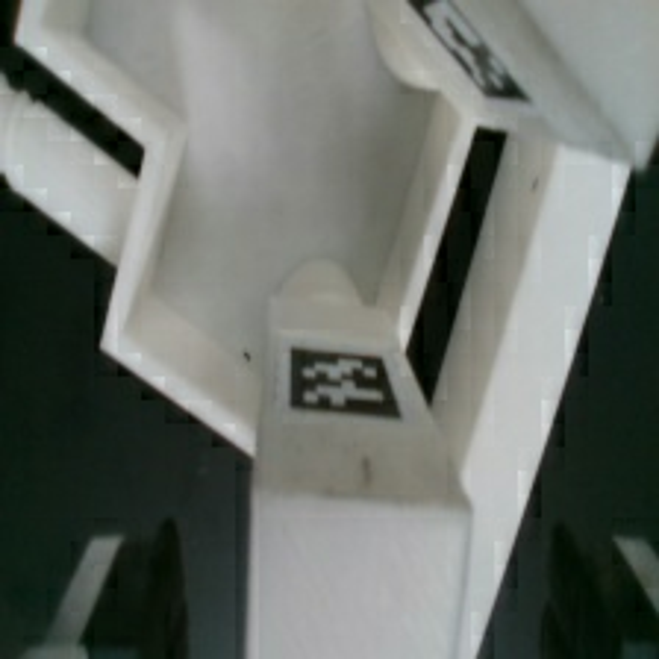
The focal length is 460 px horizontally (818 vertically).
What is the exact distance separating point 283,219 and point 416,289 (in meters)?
0.044

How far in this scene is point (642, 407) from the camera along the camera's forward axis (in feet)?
0.544

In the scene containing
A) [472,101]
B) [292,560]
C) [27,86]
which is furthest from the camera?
[27,86]

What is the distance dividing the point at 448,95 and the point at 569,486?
0.101 metres

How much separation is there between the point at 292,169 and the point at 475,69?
6.6 centimetres

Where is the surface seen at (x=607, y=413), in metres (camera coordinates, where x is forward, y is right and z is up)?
(0.165, 0.096, -0.018)

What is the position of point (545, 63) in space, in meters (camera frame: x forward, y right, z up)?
(0.060, 0.027, 0.019)

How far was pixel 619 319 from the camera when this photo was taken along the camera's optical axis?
159mm

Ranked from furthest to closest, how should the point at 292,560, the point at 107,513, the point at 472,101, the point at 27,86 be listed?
the point at 107,513, the point at 27,86, the point at 472,101, the point at 292,560

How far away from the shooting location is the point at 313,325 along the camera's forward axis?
113 millimetres

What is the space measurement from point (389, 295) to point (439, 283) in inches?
0.89

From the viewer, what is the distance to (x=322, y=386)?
0.289 ft

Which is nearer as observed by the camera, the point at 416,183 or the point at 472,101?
the point at 472,101

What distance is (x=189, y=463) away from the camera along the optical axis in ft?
0.503

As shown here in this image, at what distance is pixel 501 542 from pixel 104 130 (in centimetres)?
13.3

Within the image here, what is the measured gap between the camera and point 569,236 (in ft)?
0.408

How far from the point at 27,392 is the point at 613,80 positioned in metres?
0.159

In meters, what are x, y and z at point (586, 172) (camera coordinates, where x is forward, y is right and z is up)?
(0.122, 0.066, 0.022)

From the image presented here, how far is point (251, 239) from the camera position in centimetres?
14.3

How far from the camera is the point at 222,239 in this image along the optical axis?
0.142 meters

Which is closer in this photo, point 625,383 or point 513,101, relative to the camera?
point 513,101

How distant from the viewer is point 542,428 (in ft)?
0.430

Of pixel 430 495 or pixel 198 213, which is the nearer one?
pixel 430 495
